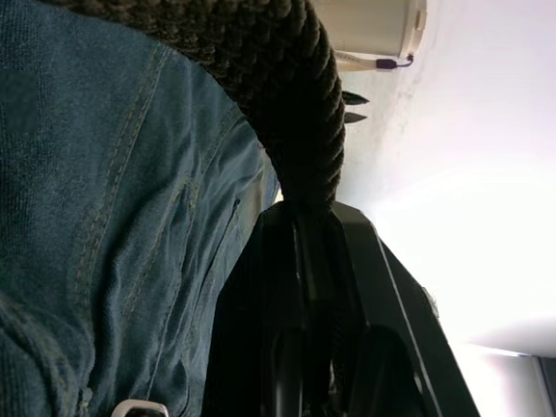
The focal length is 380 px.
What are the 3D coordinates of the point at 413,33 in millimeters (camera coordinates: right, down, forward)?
(103, -133, 286)

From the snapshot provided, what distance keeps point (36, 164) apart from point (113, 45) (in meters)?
0.062

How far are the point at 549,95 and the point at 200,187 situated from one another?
31.90 inches

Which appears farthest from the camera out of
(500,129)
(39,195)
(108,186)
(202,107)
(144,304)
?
(500,129)

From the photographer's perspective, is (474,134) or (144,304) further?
(474,134)

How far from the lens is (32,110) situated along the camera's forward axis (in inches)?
4.57

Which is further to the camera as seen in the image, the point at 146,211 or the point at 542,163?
the point at 542,163

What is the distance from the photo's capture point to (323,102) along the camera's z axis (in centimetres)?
6.9

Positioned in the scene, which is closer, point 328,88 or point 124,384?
point 328,88

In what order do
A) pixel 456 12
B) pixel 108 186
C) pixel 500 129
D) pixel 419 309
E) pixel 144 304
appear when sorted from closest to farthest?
1. pixel 419 309
2. pixel 108 186
3. pixel 144 304
4. pixel 456 12
5. pixel 500 129

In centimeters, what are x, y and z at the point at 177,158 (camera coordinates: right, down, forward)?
(-5.8, -2.9, 21.9)

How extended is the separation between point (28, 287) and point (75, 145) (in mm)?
51

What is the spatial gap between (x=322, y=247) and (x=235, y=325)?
2.3cm

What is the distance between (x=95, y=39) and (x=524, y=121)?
918 millimetres

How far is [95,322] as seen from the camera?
0.516 ft

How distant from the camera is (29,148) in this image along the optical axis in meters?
0.116

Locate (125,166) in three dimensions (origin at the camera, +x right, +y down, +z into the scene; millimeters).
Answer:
(-69, -19, 172)

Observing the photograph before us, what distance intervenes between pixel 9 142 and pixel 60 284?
5.3 cm

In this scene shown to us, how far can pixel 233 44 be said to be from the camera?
63mm

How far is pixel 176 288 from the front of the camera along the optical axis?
9.38 inches

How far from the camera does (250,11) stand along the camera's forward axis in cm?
5.9

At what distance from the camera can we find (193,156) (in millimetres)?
248

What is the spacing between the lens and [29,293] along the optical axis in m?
0.120
